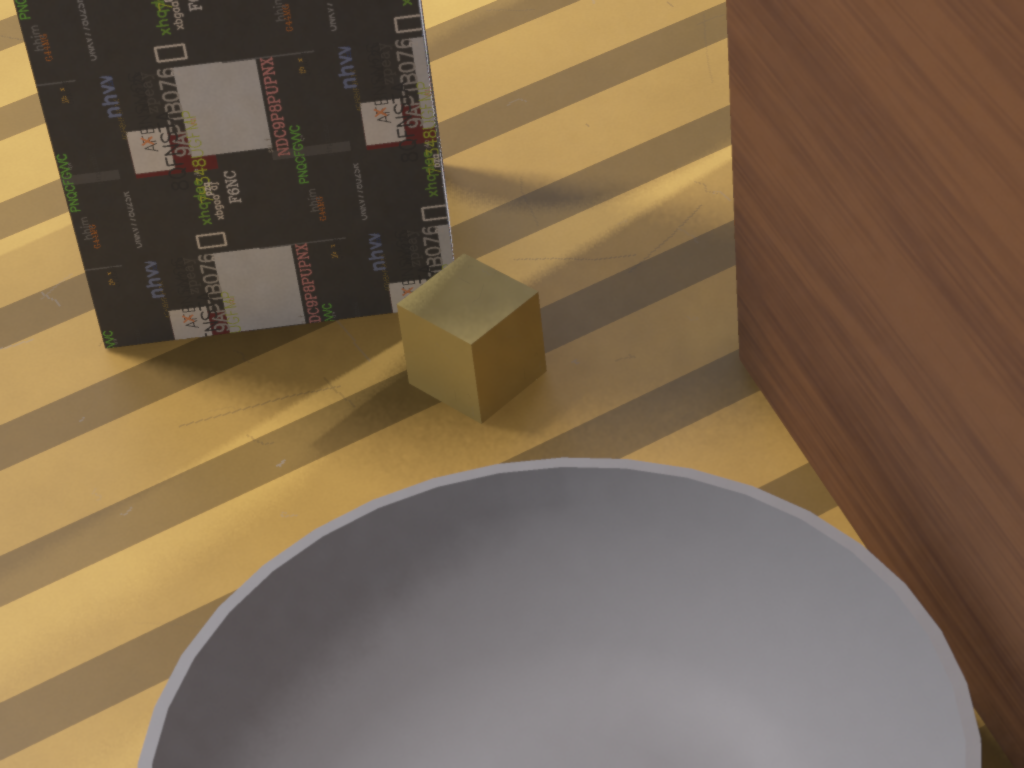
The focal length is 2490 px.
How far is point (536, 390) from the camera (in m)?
0.64
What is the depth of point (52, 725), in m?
0.57
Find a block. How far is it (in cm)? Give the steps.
Location: (472, 337)
Opposite edges: (428, 281), (518, 393)
Size in the image = sqrt((518 - 428)**2 + (393 - 281)**2) = 144 px
Actual size ~ 3.7 cm
Depth = focal length * actual size / size in the image = 2490 * 3.7 / 144 = 64.0 cm
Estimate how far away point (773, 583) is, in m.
0.55
